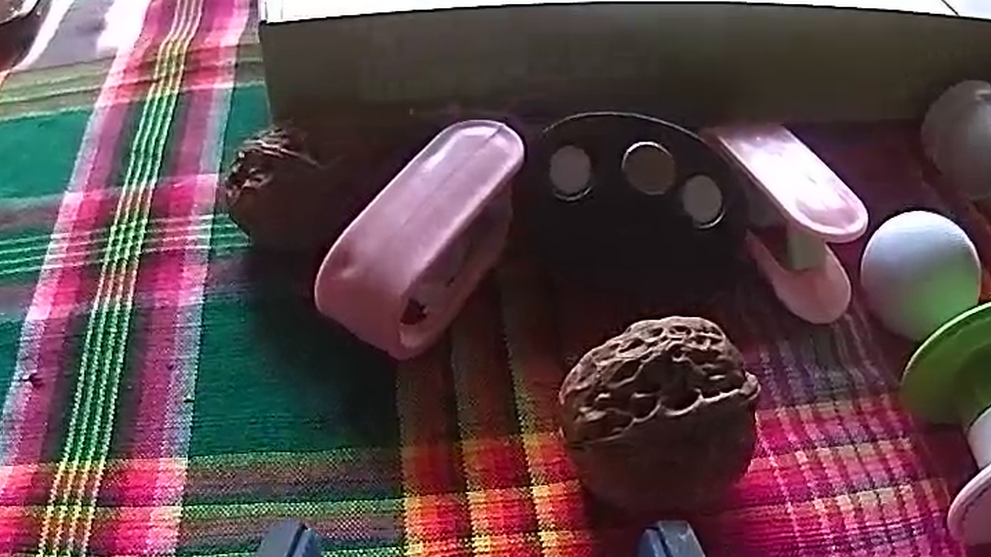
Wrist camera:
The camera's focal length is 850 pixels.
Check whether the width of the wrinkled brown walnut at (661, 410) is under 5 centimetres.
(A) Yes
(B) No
A
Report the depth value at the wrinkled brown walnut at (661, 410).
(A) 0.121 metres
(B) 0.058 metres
A
